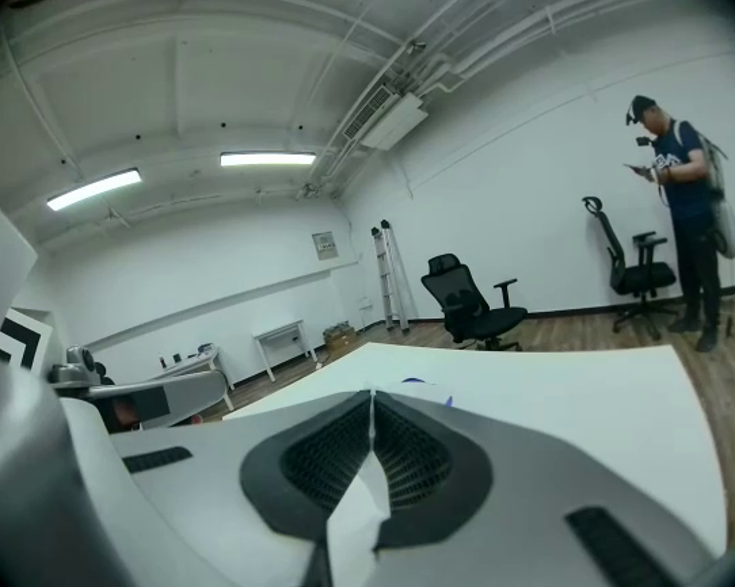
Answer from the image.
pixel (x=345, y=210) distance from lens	418 centimetres
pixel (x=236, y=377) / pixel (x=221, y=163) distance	301 centimetres
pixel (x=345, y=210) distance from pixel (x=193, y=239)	289 centimetres
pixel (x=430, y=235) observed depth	279 centimetres
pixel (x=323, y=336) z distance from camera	370 centimetres
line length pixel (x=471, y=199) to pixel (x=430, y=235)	76 centimetres
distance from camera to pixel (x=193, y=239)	264 centimetres
